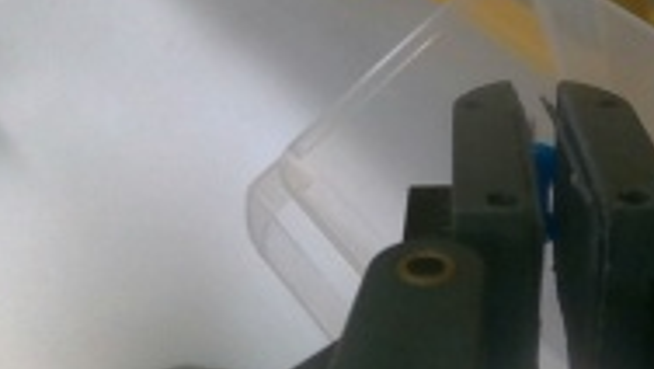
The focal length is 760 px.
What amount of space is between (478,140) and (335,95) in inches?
7.77

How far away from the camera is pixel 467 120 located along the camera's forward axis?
0.094 metres

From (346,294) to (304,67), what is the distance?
17.9 cm

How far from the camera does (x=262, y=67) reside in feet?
0.999

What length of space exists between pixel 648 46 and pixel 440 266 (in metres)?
0.090

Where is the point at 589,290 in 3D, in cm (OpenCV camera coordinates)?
(2.8, 1.1, 7.9)

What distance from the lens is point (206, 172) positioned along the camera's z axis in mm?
291

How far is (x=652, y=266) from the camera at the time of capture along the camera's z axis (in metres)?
0.073

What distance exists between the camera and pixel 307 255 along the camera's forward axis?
0.137 meters

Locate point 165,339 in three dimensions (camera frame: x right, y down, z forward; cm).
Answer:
(-5.0, 4.9, 26.5)

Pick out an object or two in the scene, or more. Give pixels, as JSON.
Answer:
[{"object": "open clear drawer", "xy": [429, 78]}, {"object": "small blue pin", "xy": [540, 165]}]

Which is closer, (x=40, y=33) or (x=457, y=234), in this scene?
(x=457, y=234)

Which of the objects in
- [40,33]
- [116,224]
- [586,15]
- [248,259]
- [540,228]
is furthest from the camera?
[40,33]

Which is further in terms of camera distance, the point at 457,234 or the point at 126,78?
the point at 126,78

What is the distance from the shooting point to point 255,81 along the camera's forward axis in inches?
11.92

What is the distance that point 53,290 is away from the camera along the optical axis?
29.4cm

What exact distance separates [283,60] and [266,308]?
0.100 meters

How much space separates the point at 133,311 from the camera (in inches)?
10.85
